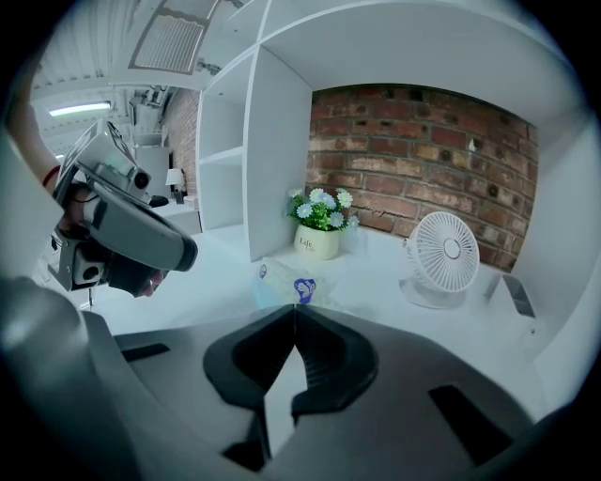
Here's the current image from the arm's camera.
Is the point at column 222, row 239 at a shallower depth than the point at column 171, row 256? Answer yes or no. no
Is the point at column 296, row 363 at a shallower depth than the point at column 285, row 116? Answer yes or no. yes
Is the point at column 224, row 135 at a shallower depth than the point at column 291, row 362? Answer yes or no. no
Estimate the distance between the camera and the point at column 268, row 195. The distance between the lens and the point at column 268, row 195 is 32 cm.
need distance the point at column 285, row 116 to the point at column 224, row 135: A straight line from the point at column 285, row 116 to the point at column 224, row 135 would be 27 cm long.
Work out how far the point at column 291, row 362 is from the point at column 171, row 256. The straight-line distance between the point at column 291, row 362 and the point at column 171, row 256 is 18 cm.
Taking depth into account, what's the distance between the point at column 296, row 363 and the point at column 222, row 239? distance from the point at column 296, row 363 to the point at column 222, row 239 is roughly 40 cm
